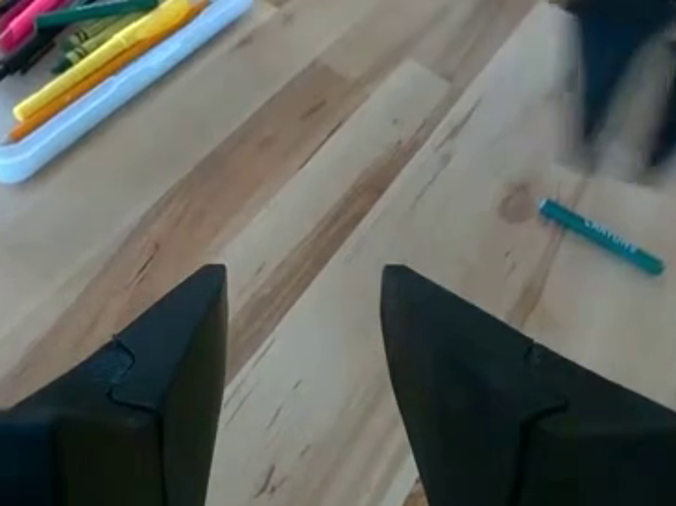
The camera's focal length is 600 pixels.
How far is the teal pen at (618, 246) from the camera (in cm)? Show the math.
Actual size ≈ 7.7 cm
Edges: (540, 204), (663, 271)
Apparent size = √((663 − 540)² + (271 − 204)²) = 140 px
Depth = focal length × actual size ÷ apparent size = 600 × 7.7 ÷ 140 = 33.0 cm
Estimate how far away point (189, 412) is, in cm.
7.4
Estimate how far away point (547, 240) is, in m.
0.340
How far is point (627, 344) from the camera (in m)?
0.312
